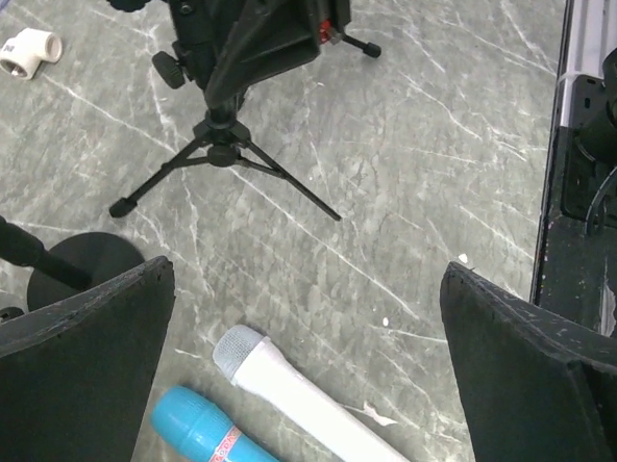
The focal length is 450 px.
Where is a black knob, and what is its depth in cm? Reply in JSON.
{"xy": [166, 65], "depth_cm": 25.6}
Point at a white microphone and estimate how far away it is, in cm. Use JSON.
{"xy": [251, 363], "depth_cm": 37.3}
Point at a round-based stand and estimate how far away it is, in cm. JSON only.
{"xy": [98, 252], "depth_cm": 43.9}
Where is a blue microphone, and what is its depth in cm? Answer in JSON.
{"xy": [193, 426], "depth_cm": 35.7}
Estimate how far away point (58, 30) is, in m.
0.565
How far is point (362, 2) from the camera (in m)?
0.604
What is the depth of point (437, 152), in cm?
51.4
